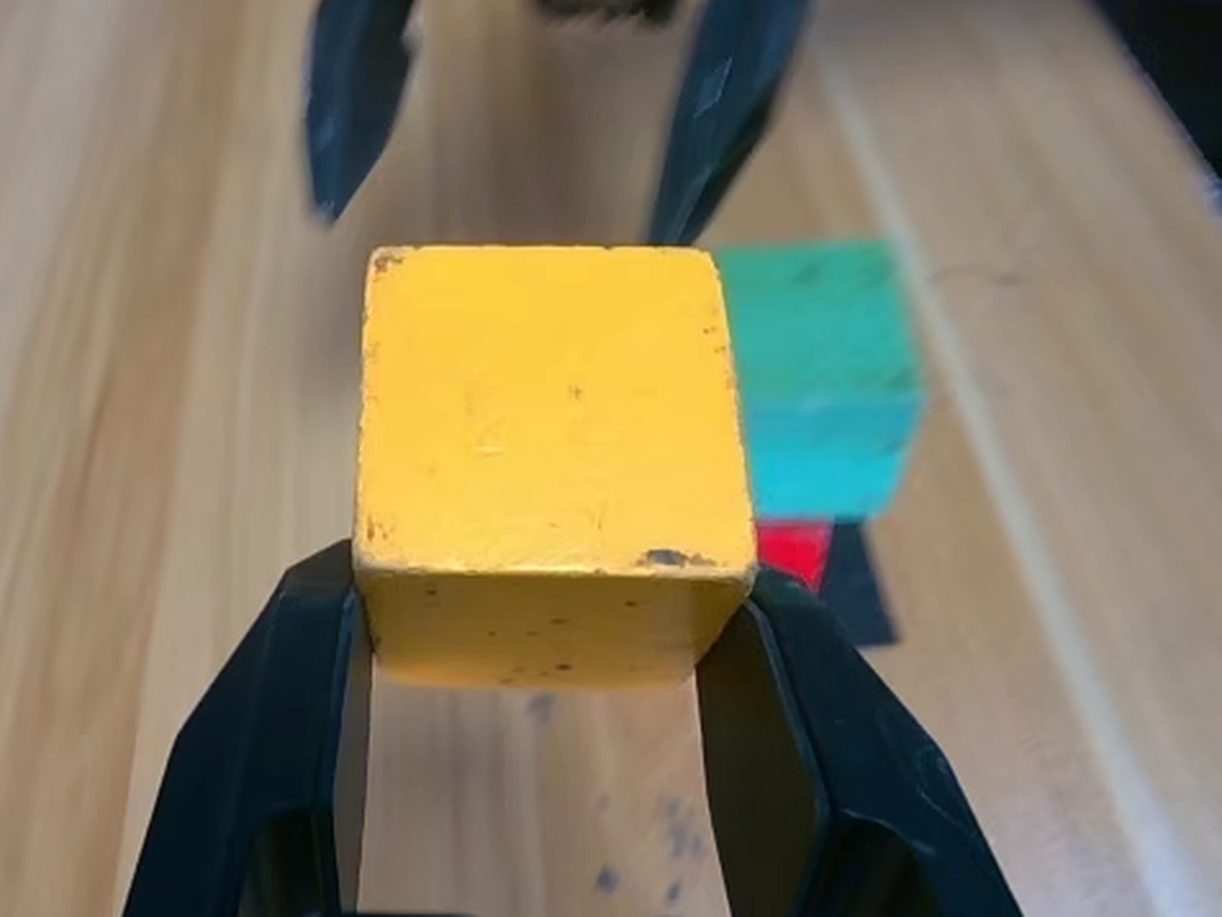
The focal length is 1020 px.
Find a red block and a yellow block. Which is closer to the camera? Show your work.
Red block: pixel (791, 548), depth ≈ 22.5 cm
Yellow block: pixel (553, 489), depth ≈ 9.9 cm
Compare the depths: 9.9 < 22.5
Closer: yellow block
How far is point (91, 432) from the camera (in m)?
0.33
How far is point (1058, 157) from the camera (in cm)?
31.3
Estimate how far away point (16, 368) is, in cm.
35.2
